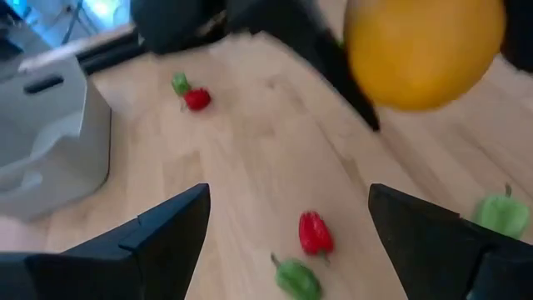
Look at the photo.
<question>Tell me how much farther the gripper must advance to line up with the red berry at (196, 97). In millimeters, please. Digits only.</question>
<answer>267</answer>
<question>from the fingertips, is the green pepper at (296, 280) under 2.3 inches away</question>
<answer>Nope</answer>
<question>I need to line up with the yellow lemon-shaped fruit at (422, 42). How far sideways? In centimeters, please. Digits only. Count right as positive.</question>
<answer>3.9</answer>
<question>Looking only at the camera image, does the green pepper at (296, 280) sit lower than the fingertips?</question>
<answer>Yep</answer>
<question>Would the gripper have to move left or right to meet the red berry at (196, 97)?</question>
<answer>left</answer>
